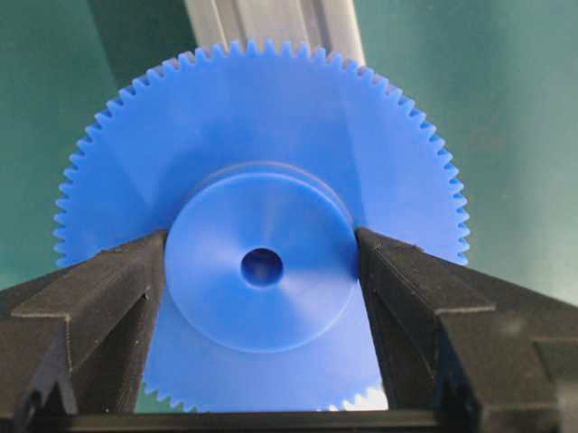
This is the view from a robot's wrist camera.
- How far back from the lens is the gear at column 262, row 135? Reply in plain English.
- Estimated at 16 cm.
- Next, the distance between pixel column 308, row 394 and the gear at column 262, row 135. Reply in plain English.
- About 8 cm.
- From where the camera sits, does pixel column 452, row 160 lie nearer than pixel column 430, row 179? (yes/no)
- No.
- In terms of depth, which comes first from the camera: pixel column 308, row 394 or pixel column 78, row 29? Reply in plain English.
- That would be pixel column 308, row 394.
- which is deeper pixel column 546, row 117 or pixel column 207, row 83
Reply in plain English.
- Pixel column 546, row 117 is the more distant one.
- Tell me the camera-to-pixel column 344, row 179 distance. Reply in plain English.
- 16 cm.
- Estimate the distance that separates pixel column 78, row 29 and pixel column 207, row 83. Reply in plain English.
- Around 11 cm.
